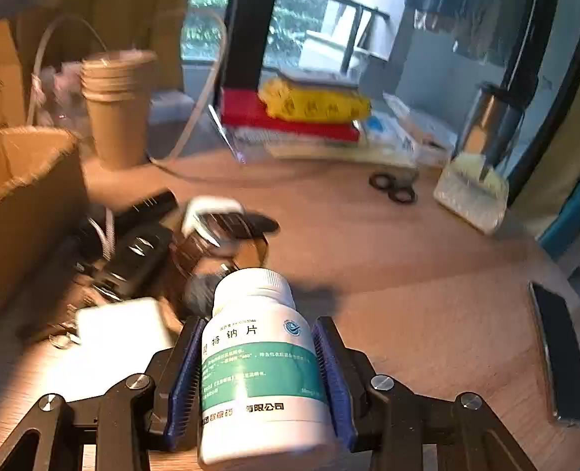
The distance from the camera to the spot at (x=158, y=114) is 36.2 cm.
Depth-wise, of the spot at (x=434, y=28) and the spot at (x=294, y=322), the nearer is the spot at (x=294, y=322).
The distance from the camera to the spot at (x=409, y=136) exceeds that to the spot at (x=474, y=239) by 11.0 cm.
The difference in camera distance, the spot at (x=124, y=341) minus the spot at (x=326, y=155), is -24.9 cm.
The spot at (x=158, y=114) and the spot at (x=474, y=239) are 42.6 cm apart.
